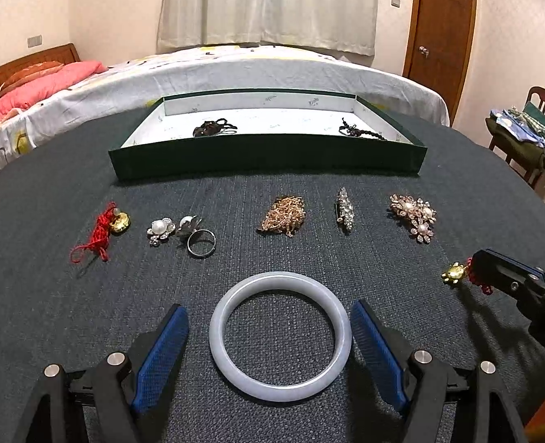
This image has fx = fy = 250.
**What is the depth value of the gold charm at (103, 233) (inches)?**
6.1 in, roughly.

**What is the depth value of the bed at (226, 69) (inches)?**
21.1 in, roughly.

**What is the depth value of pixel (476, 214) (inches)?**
8.3 in, roughly.

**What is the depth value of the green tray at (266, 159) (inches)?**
9.0 in, roughly.

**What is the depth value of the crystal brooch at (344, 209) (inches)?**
7.3 in, roughly.

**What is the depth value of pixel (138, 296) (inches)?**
5.0 in, roughly.

